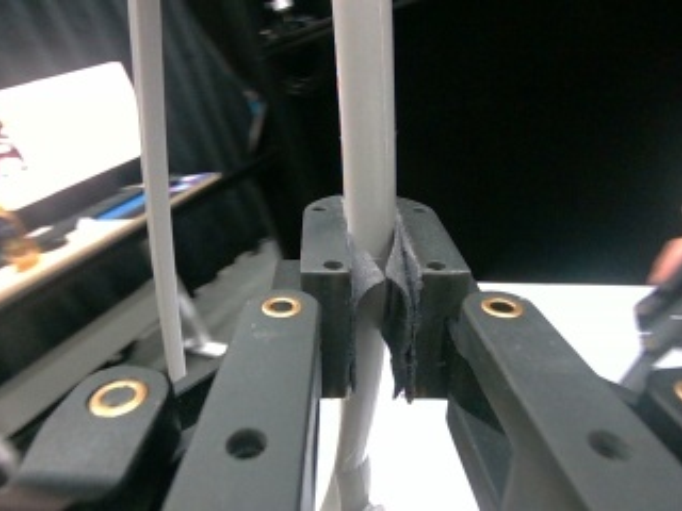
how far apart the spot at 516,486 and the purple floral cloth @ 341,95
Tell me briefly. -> I'd need a view that shows the purple floral cloth, and this one doesn't.
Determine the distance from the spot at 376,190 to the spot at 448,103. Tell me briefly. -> They're about 103.2 centimetres apart.
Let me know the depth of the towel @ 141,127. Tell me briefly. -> No towel in view, so I can't say.
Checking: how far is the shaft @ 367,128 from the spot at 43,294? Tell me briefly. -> 117.7 centimetres
